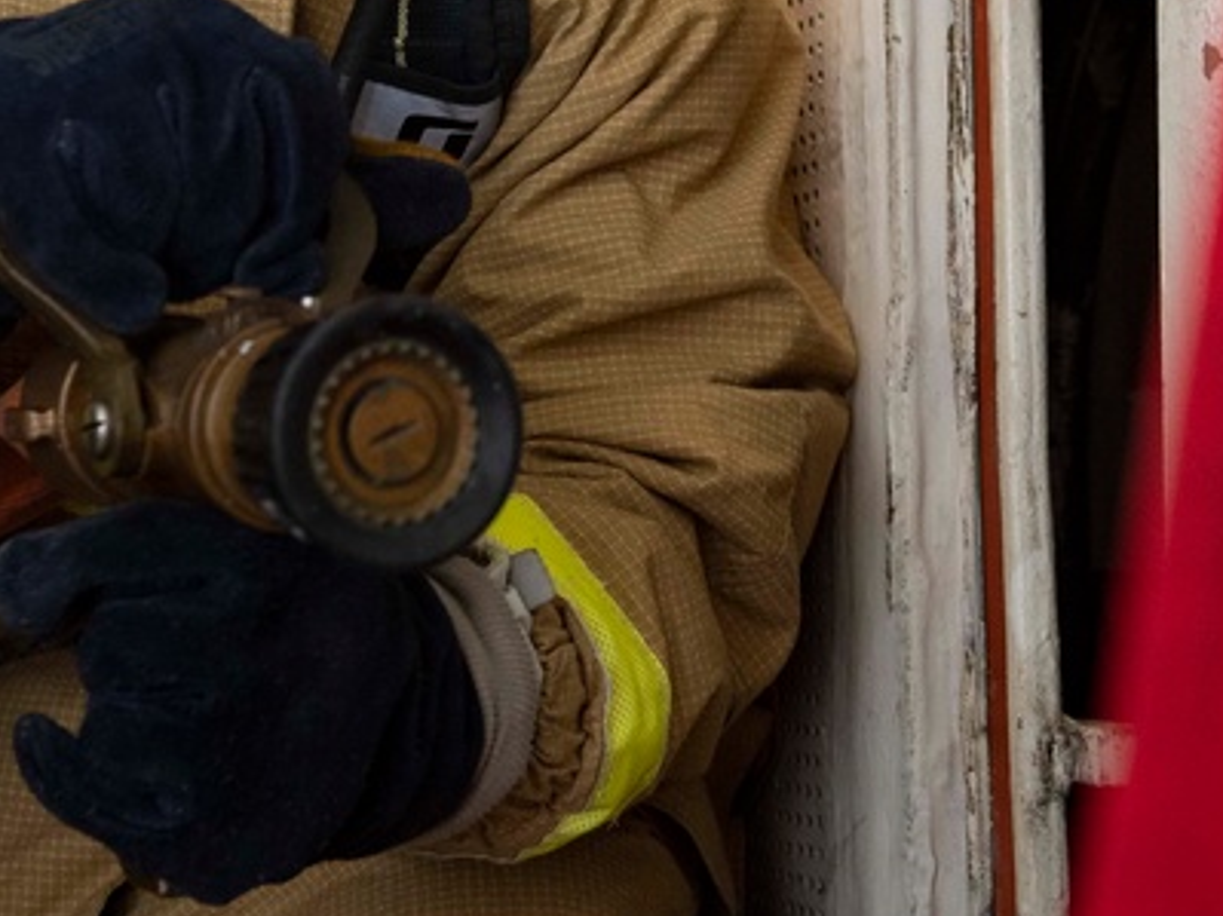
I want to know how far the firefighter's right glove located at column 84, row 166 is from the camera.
1.39 metres
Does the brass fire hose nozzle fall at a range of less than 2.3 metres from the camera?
Yes
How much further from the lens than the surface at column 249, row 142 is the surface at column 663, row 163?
0.37 metres
